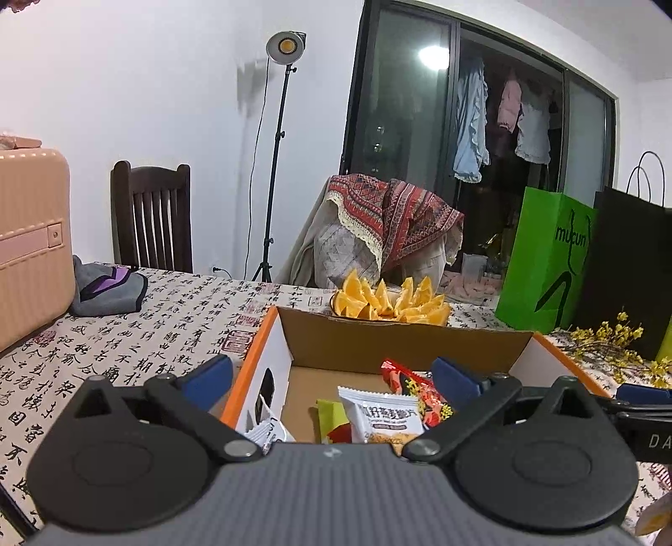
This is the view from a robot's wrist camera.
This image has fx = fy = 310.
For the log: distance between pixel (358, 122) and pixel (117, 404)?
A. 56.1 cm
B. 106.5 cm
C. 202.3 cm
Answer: C. 202.3 cm
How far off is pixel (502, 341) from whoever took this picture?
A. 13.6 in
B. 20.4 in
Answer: A. 13.6 in
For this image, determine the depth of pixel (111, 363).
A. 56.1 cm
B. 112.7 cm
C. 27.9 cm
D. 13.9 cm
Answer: C. 27.9 cm
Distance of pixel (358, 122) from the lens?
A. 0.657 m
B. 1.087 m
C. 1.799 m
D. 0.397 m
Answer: C. 1.799 m
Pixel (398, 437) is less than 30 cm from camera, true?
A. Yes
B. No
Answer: A. Yes
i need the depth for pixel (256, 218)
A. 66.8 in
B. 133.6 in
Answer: A. 66.8 in
